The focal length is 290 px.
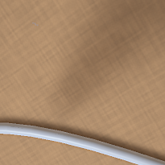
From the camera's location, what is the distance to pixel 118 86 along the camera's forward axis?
0.163 meters

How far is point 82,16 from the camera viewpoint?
0.159 m

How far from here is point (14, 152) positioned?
17.9 centimetres

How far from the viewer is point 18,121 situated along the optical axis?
0.574ft

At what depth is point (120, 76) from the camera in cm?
16.2

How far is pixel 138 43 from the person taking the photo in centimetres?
15.7

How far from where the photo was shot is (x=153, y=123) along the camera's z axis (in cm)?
16.4

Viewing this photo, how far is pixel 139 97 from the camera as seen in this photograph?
0.533 feet
